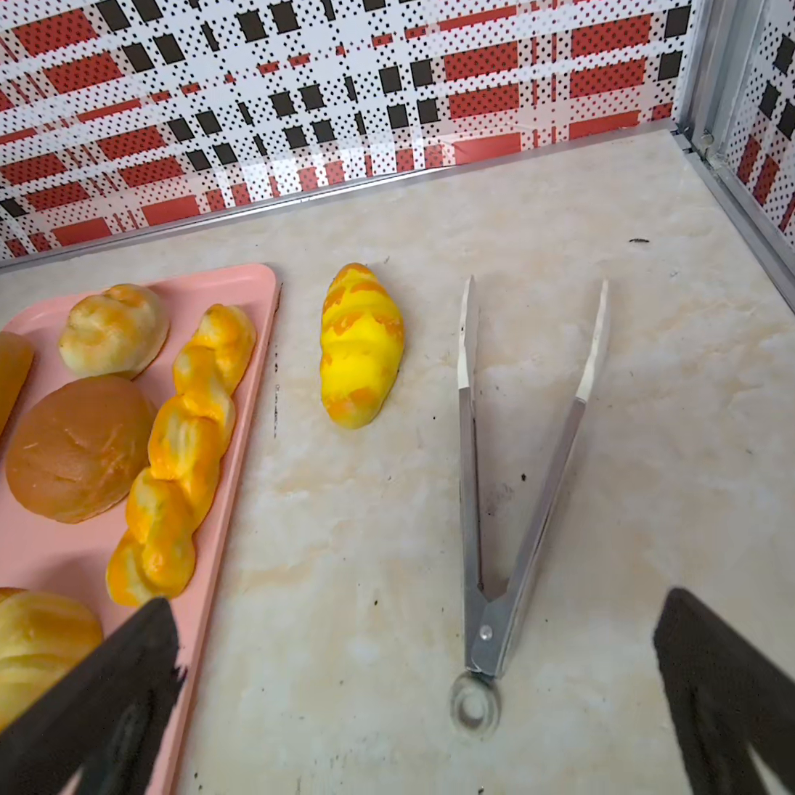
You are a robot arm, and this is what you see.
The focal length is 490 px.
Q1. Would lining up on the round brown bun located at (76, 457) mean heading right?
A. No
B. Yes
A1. A

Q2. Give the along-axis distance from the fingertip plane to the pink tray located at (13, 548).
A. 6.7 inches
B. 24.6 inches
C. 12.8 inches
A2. A

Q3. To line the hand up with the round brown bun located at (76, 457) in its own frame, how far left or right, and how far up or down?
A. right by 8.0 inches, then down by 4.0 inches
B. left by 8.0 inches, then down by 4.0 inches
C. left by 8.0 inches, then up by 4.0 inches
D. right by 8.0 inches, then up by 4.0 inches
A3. B

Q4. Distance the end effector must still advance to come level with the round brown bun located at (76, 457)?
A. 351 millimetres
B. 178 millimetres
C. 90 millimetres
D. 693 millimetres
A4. B

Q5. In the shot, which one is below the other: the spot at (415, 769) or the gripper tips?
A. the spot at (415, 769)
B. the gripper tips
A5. A

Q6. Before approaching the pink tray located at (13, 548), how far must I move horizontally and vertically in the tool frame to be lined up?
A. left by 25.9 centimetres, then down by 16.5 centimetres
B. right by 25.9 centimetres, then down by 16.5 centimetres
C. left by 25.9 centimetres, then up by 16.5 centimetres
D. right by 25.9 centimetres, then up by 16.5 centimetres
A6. A

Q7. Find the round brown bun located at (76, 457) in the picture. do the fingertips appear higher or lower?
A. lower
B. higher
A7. A

